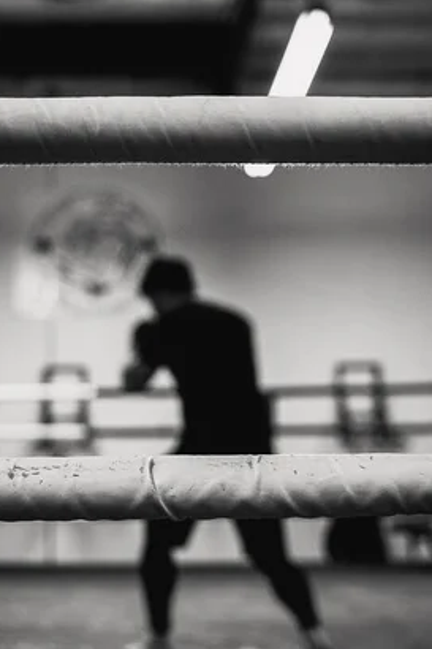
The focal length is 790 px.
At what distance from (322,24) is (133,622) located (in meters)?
2.63

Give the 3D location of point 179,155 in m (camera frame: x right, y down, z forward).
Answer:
(-0.05, -0.23, 1.08)

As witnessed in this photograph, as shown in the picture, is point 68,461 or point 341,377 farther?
point 341,377

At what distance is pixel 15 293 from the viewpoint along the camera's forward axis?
5.93m

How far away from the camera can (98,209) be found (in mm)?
5988

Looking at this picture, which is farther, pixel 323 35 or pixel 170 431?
pixel 170 431

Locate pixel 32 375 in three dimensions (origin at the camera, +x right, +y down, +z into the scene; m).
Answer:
(-1.38, 0.39, 5.88)

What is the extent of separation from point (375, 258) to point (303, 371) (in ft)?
3.44

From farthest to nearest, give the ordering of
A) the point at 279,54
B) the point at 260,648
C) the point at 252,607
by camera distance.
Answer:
the point at 279,54, the point at 252,607, the point at 260,648

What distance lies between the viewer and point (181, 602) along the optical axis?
3943 millimetres

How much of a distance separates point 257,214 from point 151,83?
131 cm

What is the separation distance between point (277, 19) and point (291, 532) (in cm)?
358

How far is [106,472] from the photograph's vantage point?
1.02m

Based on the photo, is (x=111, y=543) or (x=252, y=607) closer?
(x=252, y=607)

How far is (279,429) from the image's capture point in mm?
5708

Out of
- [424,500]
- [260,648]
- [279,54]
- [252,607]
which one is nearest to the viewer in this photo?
[424,500]

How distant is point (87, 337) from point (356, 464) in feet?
16.4

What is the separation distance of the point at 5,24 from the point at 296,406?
11.0 ft

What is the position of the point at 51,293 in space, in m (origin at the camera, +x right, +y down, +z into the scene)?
(-1.24, -0.23, 5.92)

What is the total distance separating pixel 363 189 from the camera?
6.18 m

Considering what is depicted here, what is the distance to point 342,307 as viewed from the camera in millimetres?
6098

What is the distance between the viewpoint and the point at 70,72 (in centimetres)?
490

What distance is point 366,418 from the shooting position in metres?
5.91
